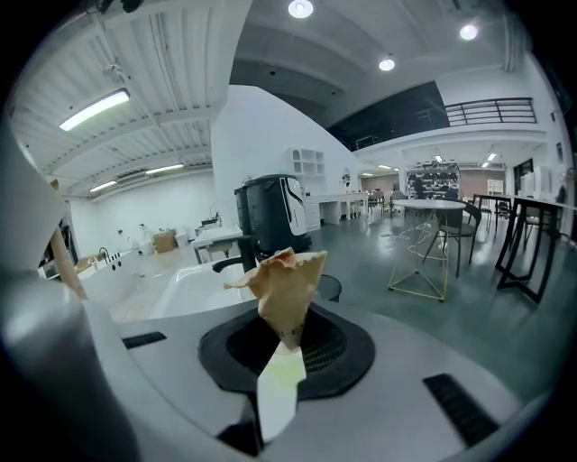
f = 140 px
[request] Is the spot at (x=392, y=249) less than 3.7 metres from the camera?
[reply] Yes.
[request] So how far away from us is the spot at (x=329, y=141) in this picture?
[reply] 3.53 metres.
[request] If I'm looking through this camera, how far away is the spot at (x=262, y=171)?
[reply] 2.76 metres.
